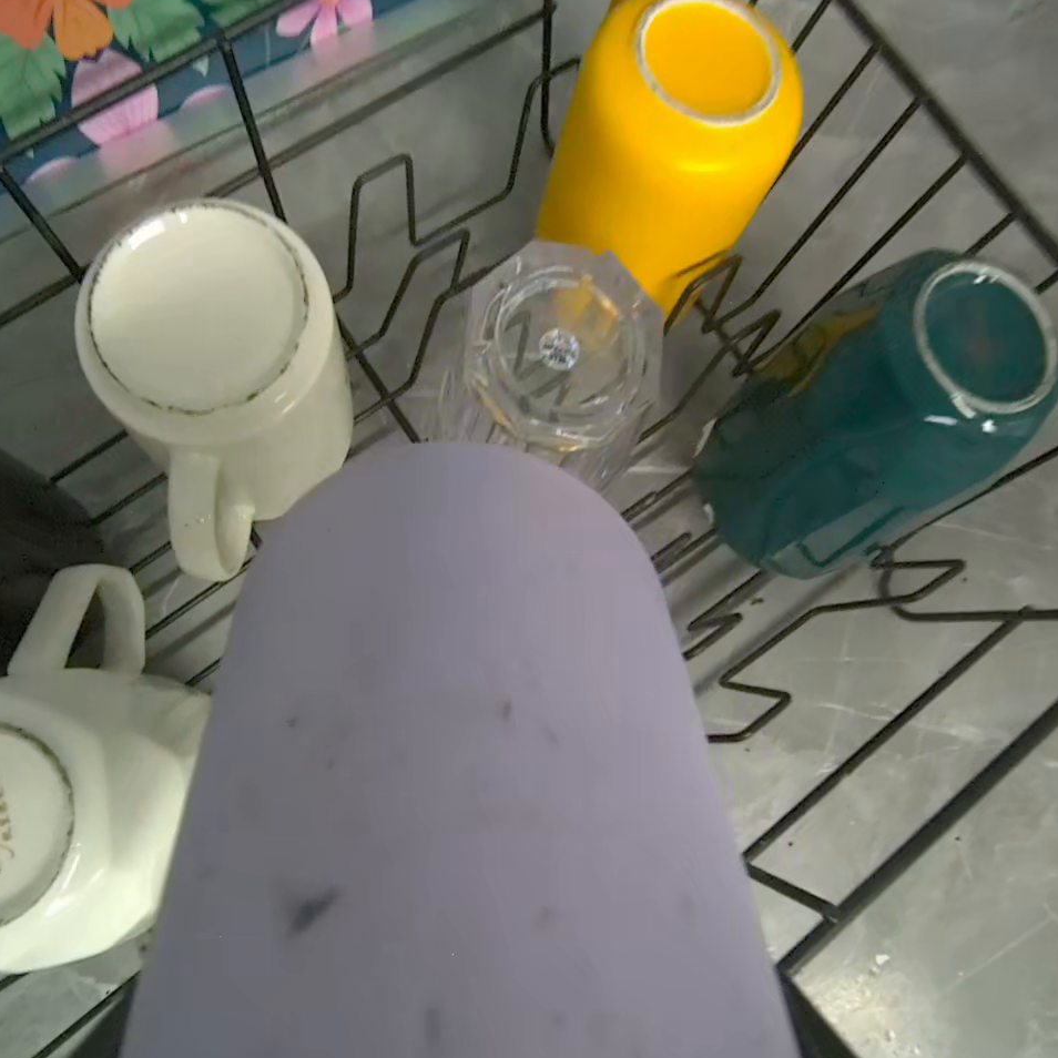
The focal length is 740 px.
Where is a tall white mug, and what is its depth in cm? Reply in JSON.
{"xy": [205, 311], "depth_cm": 23.4}
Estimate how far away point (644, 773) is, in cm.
7.8
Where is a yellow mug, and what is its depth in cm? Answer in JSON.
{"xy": [685, 98], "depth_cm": 24.3}
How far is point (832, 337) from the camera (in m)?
0.235
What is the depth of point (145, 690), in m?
0.241
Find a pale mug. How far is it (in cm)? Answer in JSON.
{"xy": [20, 819], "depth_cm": 17.9}
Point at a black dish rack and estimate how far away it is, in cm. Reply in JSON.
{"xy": [745, 616], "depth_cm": 34.3}
